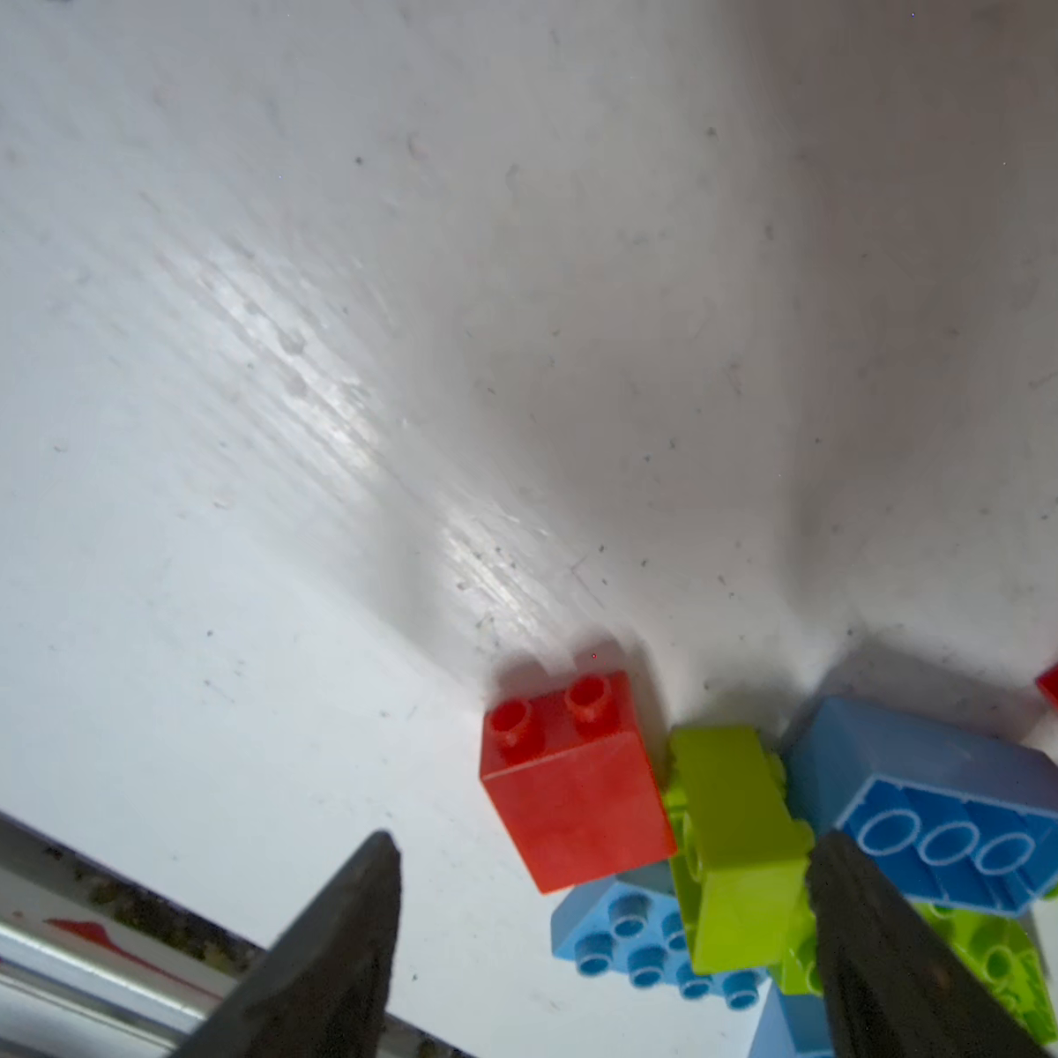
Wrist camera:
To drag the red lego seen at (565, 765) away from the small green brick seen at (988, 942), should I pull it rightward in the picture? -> no
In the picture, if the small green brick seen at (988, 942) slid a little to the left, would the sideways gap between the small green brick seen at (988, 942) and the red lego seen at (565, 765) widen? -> no
